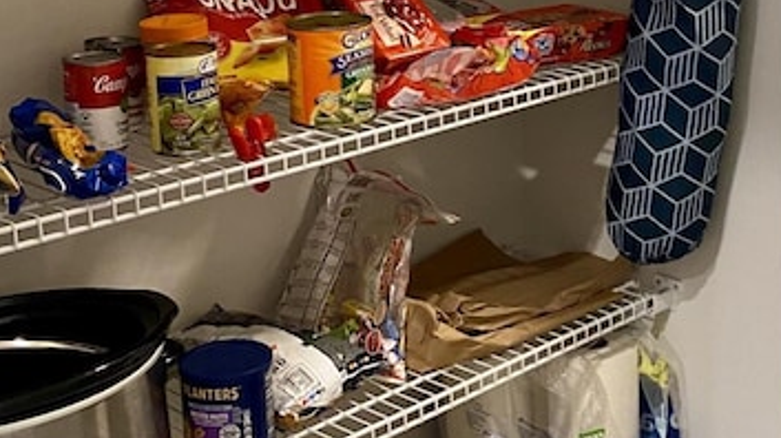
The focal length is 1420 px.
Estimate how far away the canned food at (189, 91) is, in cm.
158.1
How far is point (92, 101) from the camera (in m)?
1.576
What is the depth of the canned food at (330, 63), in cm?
173.2
